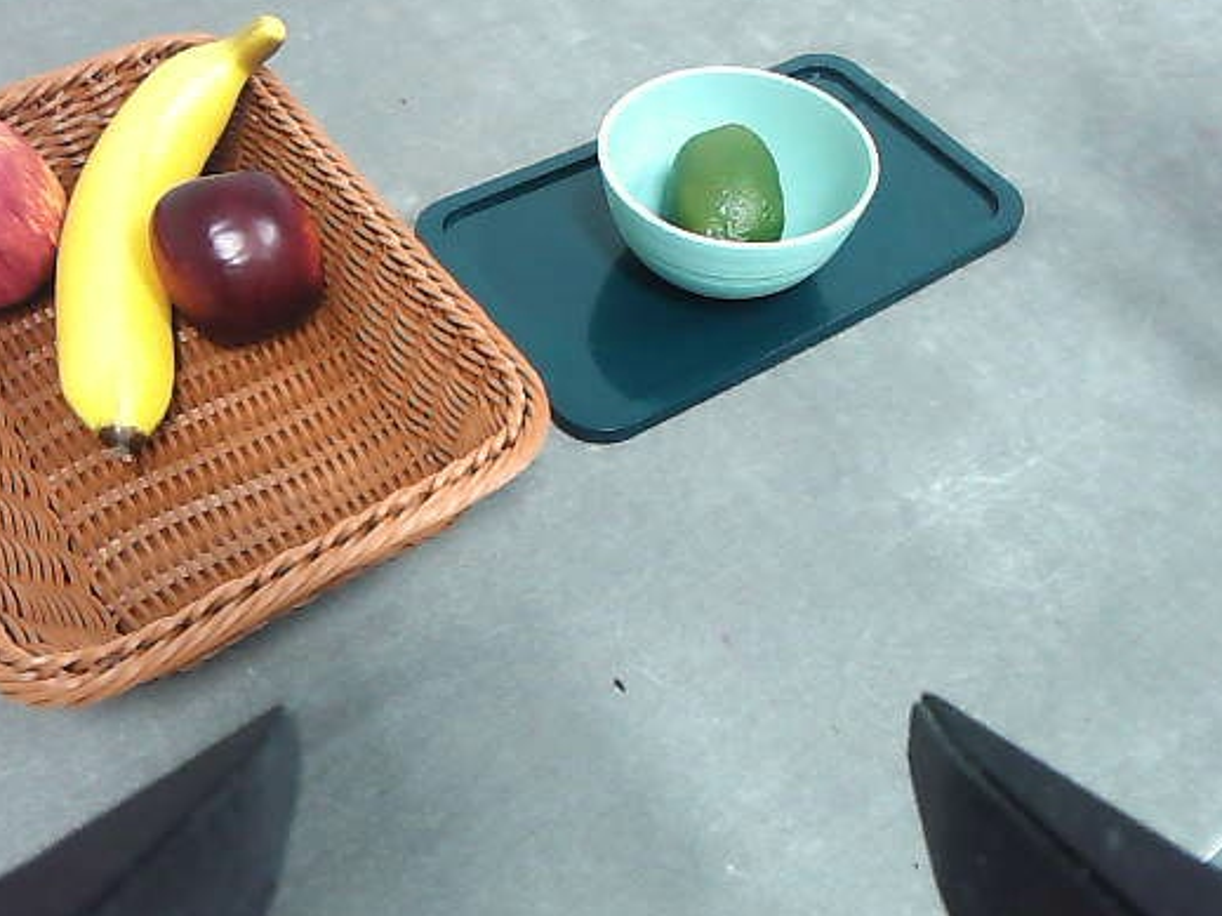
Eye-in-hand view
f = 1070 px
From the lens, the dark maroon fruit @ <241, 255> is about 40.6 cm away.
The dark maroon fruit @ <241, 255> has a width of 6.1 cm.
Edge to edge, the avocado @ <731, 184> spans 4.9 cm.
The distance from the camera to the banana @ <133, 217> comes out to 42.7 cm.
